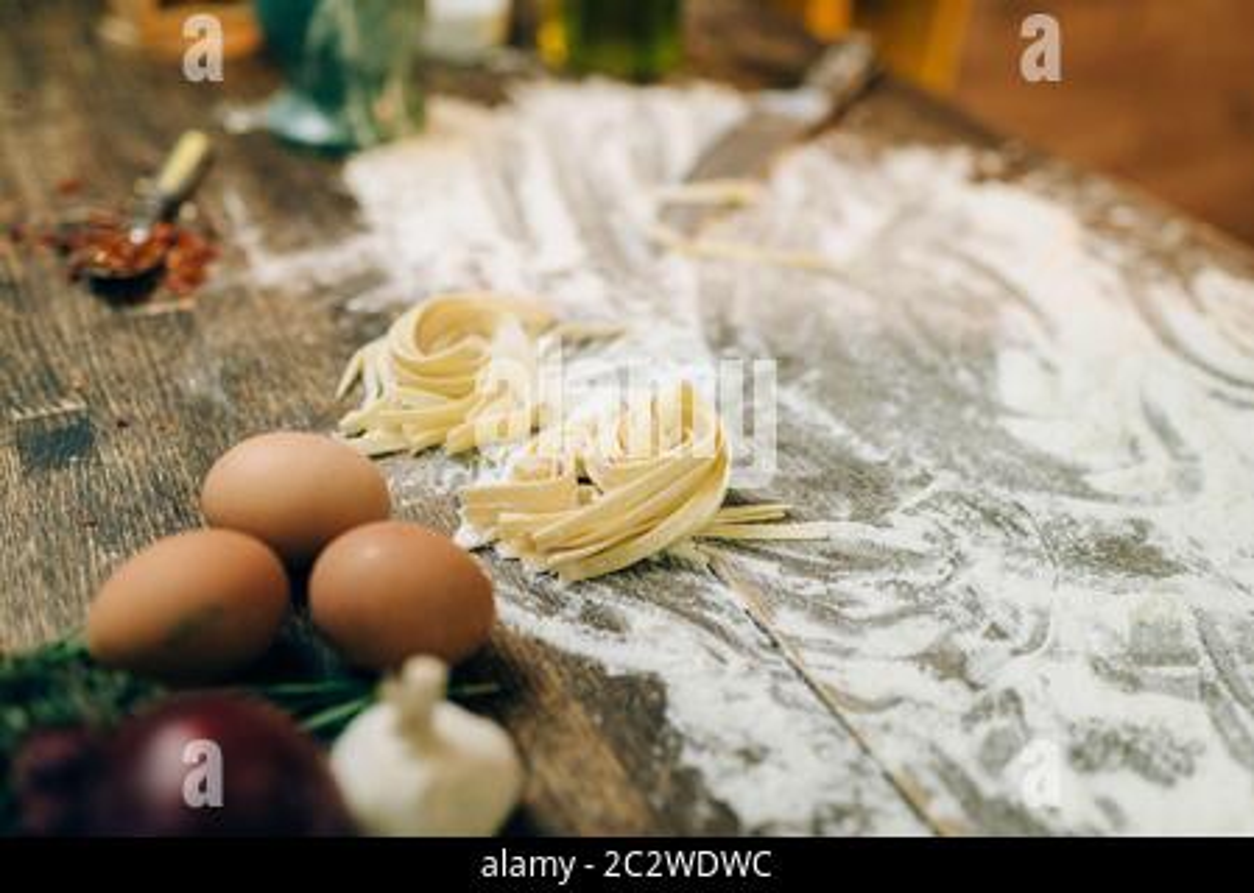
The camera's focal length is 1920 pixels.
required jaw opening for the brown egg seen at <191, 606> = 4 centimetres.
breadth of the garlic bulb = 5 centimetres.
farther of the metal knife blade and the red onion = The metal knife blade.
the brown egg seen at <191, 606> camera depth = 54 centimetres.
